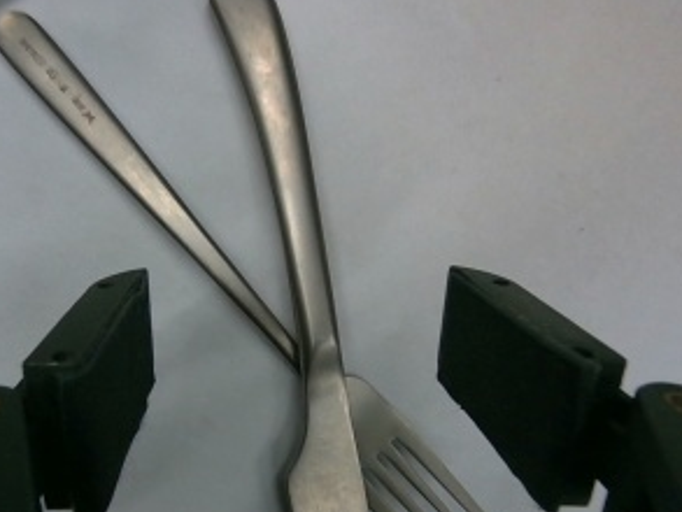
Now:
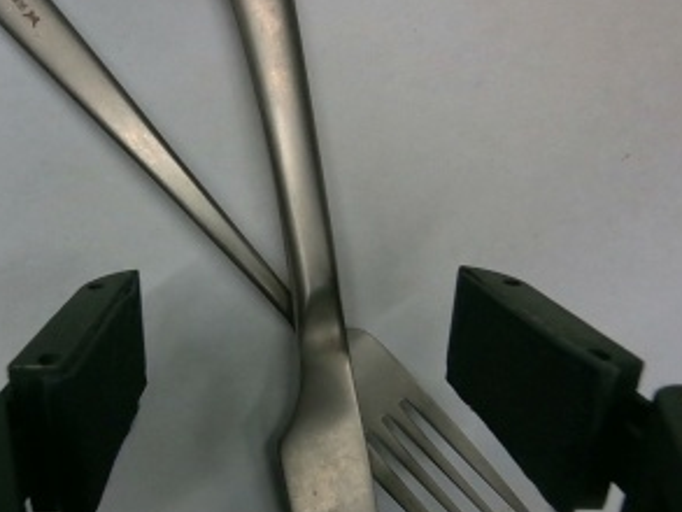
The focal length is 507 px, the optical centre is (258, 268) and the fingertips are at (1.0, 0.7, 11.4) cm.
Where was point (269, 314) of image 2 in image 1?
[276, 359]
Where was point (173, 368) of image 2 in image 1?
[189, 404]
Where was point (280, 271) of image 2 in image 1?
[287, 324]
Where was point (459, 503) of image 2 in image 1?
out of view
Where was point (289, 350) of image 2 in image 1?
[295, 392]
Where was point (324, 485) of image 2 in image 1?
out of view
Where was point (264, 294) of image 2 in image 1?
[271, 342]
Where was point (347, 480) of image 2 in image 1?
[347, 510]
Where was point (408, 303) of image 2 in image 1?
[398, 353]
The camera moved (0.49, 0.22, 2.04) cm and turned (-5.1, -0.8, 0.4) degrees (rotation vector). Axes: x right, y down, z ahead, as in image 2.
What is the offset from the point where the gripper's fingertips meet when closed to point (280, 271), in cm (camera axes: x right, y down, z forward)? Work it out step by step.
Same point in image 1: (287, 324)
Lens distortion: small
Corrected for the turn = (287, 324) rotated by (5.1, 0.8, -0.4) degrees = (294, 278)
Shift in x = 294 - 280 = 14 px
Pixels from centre = 294 - 258 = 36 px
Depth = (focal length · move right - pixels from centre · move ahead) / shift = (507 · 0.49 - 36 · 2.04) / 14 = (248.43 - 73.44) / 14 = 174.99 / 14 = 12.5 cm
Right of the camera = (x - centre x) · depth / focal length = (280 - 258) · 12.5 / 507 = 0.5 cm
Down from the camera = (y - centre y) · depth / focal length = (271 - 268) · 12.5 / 507 = 0.1 cm
From the fingertips = (right, down, depth) - fingertips = (0.5, 0.1, 12.5) - (1.0, 0.7, 11.4) = (-0.5, -0.6, 1.1) cm
Between the fingers? maybe
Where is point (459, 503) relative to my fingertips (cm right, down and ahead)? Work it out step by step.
Same point in image 1: out of view, so can't triangulate
Depth by eye ≈ 13.0 cm
Right of the camera = (x - centre x) · depth / focal length = (459 - 258) · 13.0 / 507 = 5.2 cm
Down from the camera = (y - centre y) · depth / focal length = (503 - 268) · 13.0 / 507 = 6.0 cm
From the fingertips = (right, down, depth) - fingertips = (5.2, 6.0, 13.0) - (1.0, 0.7, 11.4) = (4.2, 5.3, 1.6) cm
Between the fingers? no
